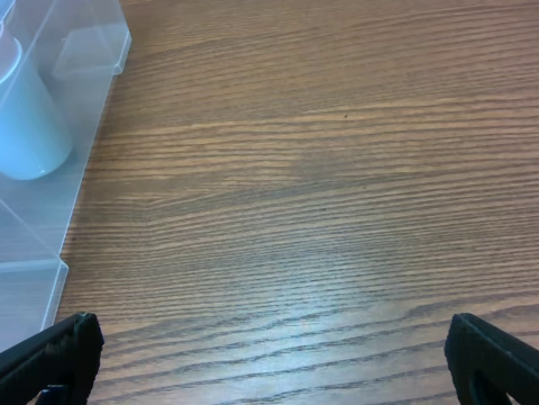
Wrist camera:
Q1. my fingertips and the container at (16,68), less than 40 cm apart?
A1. yes

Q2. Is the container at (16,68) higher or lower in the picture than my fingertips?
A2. higher

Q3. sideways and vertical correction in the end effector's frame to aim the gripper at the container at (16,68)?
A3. left by 14.2 cm / up by 5.5 cm

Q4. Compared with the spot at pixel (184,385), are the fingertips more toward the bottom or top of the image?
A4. top

